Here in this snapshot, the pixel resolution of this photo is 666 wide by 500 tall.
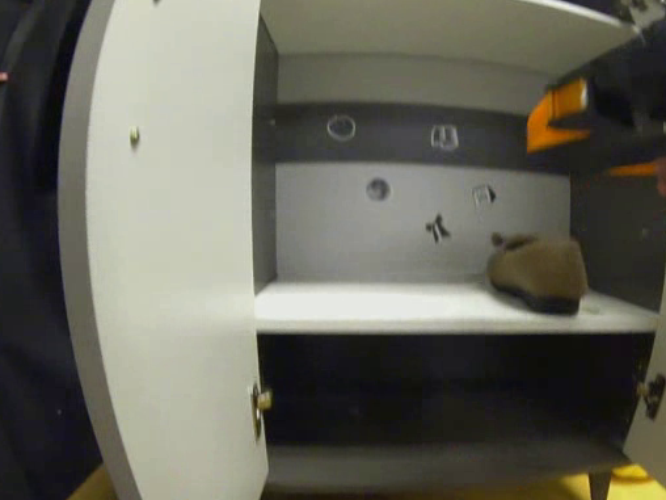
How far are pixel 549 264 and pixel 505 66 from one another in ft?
1.497

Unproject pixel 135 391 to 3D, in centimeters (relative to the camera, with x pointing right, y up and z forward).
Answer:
(-9.3, -7.0, 16.8)

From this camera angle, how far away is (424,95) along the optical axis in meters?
0.639

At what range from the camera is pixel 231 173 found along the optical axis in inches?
13.14

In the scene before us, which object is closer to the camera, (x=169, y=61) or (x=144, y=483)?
(x=144, y=483)

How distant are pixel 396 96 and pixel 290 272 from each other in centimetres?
36.9

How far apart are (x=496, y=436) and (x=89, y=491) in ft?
2.155

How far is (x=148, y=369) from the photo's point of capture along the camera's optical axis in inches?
7.25

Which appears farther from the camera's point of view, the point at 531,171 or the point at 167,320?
the point at 531,171

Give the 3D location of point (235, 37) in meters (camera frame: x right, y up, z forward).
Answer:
(-0.083, 0.216, 0.318)

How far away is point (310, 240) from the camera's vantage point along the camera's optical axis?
659mm

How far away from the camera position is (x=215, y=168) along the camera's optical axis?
29.4 cm

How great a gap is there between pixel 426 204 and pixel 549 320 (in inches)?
12.64

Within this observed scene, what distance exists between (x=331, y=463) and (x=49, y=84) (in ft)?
3.592

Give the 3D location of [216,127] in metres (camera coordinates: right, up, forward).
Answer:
(-0.084, 0.106, 0.294)

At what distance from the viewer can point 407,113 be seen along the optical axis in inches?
25.25

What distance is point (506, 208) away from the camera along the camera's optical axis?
646 mm

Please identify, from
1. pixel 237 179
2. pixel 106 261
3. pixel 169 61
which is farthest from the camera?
pixel 237 179

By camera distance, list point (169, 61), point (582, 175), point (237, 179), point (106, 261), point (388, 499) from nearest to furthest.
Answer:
1. point (106, 261)
2. point (169, 61)
3. point (237, 179)
4. point (388, 499)
5. point (582, 175)

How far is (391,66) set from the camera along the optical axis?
63.7 centimetres

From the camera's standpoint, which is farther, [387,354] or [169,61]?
[387,354]

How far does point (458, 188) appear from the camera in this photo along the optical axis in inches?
25.49

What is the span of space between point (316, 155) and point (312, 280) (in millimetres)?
225
